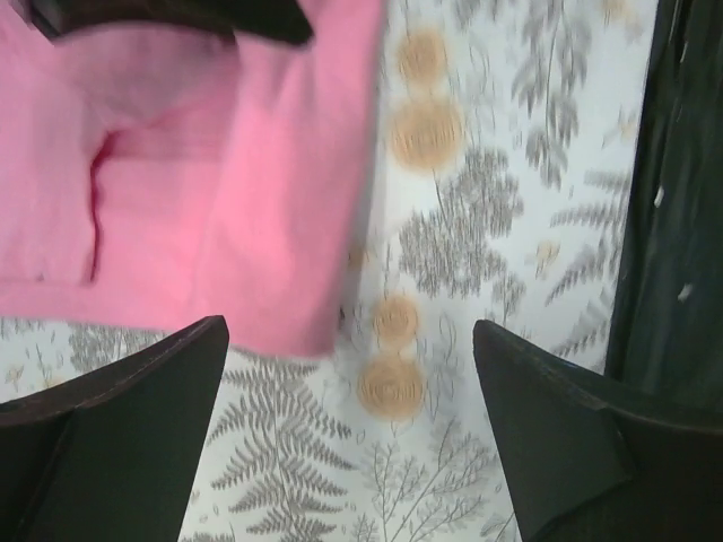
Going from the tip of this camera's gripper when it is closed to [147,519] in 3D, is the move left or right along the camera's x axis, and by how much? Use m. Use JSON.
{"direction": "left", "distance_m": 0.042}

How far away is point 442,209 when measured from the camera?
248 millimetres

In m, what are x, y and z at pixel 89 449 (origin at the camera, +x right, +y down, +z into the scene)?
(-0.044, 0.029, 0.073)

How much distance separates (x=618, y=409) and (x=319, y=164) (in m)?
0.187

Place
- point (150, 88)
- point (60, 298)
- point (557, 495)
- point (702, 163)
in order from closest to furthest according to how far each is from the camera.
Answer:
point (557, 495) → point (702, 163) → point (150, 88) → point (60, 298)

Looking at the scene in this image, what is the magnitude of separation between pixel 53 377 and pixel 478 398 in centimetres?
29.0

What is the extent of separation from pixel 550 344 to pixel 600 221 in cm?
7.1

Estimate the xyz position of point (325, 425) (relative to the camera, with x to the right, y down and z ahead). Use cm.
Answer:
(-1.6, 9.2, 27.3)

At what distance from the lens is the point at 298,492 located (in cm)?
28.1

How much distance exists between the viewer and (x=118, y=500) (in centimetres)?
8.2

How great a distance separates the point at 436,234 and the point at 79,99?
240 mm

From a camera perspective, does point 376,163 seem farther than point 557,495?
Yes

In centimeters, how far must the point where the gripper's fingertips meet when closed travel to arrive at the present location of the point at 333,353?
12.3

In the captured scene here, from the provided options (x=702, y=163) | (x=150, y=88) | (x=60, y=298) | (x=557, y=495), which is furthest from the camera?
(x=60, y=298)

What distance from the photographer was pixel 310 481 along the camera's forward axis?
27.8cm

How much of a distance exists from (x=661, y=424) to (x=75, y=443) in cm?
8.9

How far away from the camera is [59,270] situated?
0.291 metres

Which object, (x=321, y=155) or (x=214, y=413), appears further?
(x=214, y=413)

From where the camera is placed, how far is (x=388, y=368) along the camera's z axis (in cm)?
26.2

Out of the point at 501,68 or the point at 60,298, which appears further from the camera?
the point at 60,298

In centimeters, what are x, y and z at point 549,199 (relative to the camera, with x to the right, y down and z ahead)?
(10.6, -4.1, 23.6)

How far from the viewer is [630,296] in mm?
233

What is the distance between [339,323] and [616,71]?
20.0 cm

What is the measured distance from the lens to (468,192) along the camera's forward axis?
24.4cm

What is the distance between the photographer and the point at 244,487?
28.8 centimetres

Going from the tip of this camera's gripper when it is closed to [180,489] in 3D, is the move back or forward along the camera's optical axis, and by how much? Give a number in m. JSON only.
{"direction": "back", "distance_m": 0.038}

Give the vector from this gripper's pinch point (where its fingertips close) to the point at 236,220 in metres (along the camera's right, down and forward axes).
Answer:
(-0.059, -0.046, 0.083)
